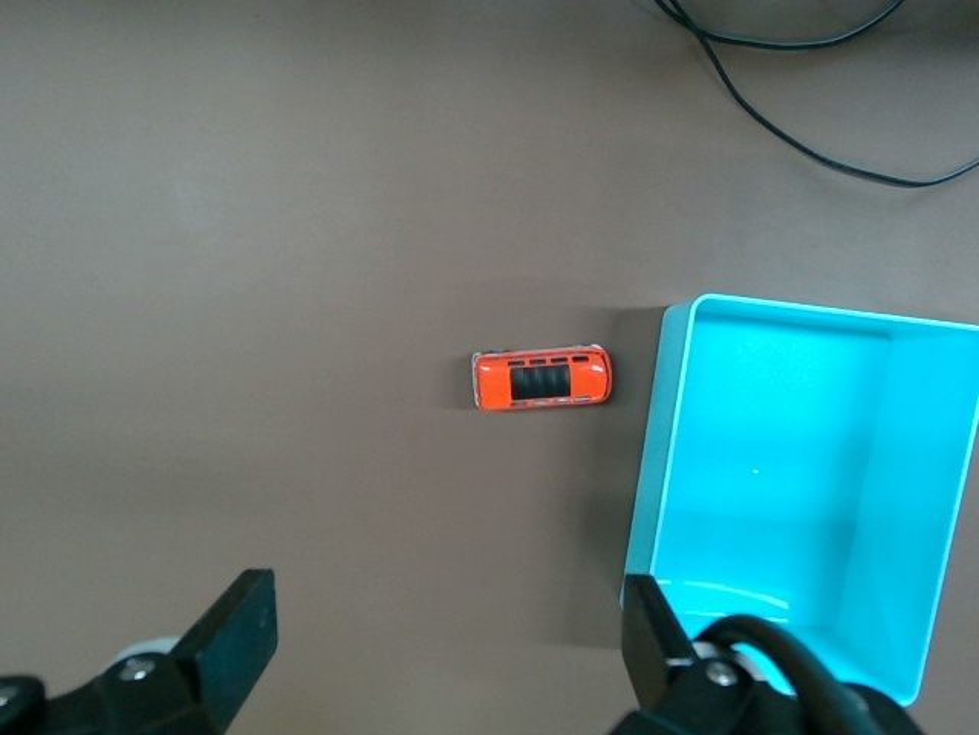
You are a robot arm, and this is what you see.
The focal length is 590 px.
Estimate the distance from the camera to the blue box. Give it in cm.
55.8 cm
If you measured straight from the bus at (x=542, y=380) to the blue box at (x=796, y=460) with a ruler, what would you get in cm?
26.4 cm
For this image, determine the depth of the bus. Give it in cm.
49.9 cm
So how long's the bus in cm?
11.7 cm
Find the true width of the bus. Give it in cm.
4.9 cm
